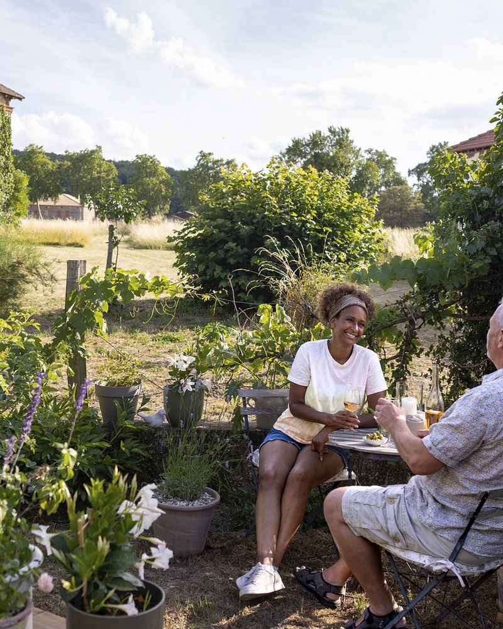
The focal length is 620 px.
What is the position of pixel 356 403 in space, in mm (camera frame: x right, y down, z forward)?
(497, 420, 2938)

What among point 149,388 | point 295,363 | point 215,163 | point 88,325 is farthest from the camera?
point 215,163

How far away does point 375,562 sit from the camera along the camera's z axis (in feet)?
7.62

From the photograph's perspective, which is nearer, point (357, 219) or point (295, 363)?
point (295, 363)

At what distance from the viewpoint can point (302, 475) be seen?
2.88 metres

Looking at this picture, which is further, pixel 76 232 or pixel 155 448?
pixel 76 232

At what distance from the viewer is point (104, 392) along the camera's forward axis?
3.76m

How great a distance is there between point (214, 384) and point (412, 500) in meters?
3.29

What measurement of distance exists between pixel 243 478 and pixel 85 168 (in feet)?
245

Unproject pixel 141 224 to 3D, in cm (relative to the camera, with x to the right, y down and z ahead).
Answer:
(-436, -358, 2469)

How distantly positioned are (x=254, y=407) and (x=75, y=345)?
3.81 feet

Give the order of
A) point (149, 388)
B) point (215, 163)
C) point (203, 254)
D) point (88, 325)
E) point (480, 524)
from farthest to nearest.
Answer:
point (215, 163)
point (203, 254)
point (149, 388)
point (88, 325)
point (480, 524)

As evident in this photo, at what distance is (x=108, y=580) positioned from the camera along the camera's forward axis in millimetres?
1230

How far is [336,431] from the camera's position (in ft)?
9.57

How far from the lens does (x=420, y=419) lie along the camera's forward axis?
2596mm

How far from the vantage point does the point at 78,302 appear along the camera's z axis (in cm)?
378

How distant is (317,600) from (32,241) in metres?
9.11

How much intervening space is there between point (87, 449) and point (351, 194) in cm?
838

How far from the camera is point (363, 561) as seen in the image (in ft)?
7.60

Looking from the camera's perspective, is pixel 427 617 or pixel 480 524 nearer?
pixel 480 524

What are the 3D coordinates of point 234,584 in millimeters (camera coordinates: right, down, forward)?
(-79, 1237, 2848)

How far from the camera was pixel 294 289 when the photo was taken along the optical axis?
7.12 meters

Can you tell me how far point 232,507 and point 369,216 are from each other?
26.4ft
